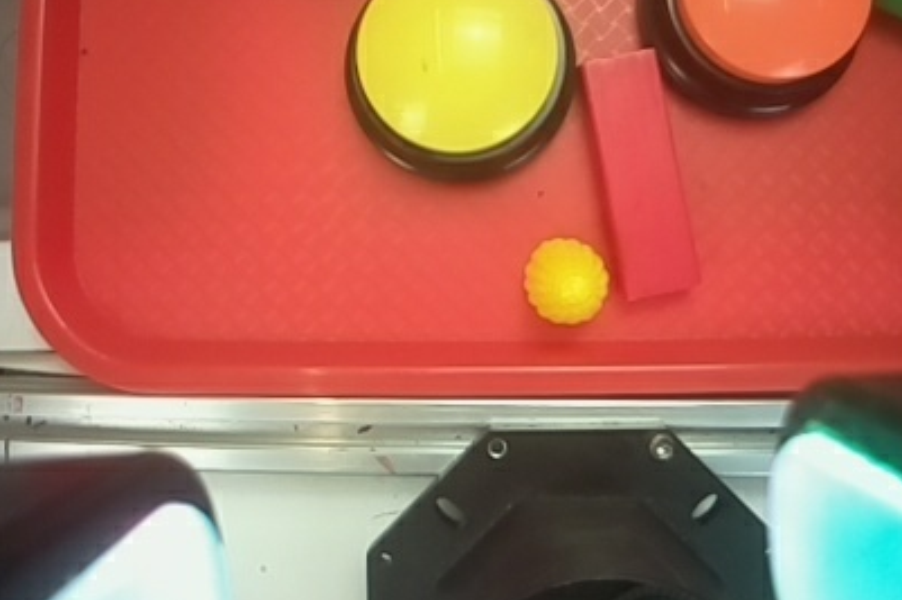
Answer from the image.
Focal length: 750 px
[request] The small round knob less wide than 0.05 meters? (yes/no)
[reply] Yes.
[request] So how far away from us is the small round knob in this picture, in metres?
[reply] 0.266 meters.
